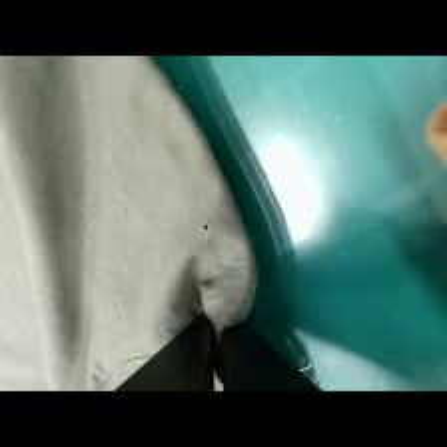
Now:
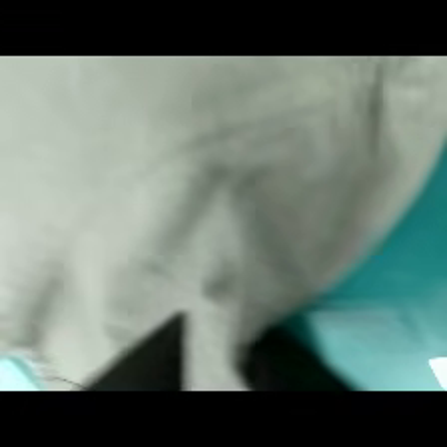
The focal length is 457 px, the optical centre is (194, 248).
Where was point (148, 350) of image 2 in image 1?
on the gripper
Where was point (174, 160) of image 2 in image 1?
out of view
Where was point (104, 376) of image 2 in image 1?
on the gripper
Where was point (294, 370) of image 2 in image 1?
on the gripper
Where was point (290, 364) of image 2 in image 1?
on the gripper
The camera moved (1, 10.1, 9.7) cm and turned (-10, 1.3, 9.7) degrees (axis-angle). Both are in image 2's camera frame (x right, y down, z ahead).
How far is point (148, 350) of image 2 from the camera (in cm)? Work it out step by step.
Match in image 1: it moves with the camera, so can't triangulate
Depth by eye ≈ 15.1 cm
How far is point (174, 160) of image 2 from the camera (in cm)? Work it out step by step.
Match in image 1: out of view, so can't triangulate
Depth by eye ≈ 15.9 cm
